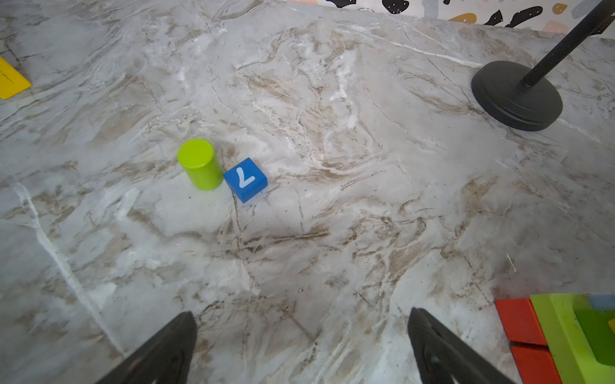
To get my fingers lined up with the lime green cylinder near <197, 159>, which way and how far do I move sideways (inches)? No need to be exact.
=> left: 3 inches
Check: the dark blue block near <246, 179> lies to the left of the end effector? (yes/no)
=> yes
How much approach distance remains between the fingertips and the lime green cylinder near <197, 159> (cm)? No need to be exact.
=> 12 centimetres
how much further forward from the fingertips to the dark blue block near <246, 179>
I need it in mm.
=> 130 millimetres
